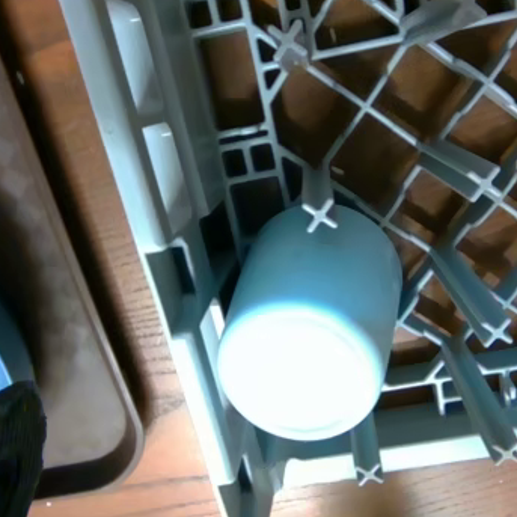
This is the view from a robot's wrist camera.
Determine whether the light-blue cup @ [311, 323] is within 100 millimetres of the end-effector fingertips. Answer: yes
